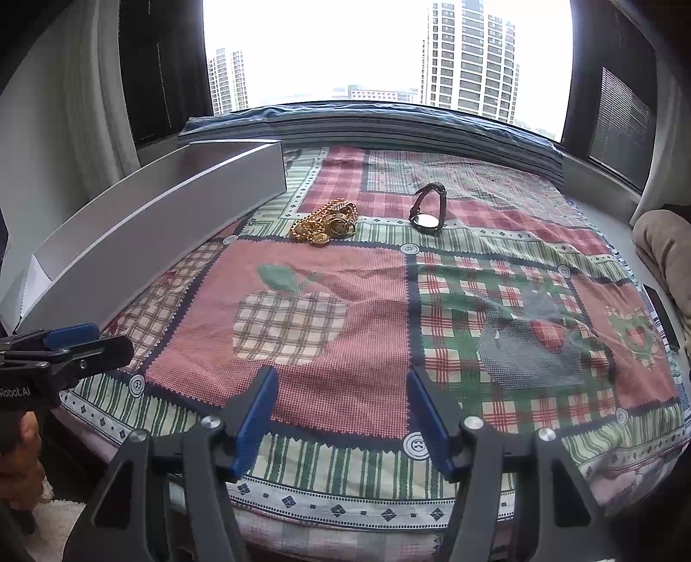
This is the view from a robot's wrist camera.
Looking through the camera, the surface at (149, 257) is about 27.5 cm away.
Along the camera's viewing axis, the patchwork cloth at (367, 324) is 24.2 cm out.
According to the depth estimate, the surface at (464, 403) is 18.6 cm from the camera.
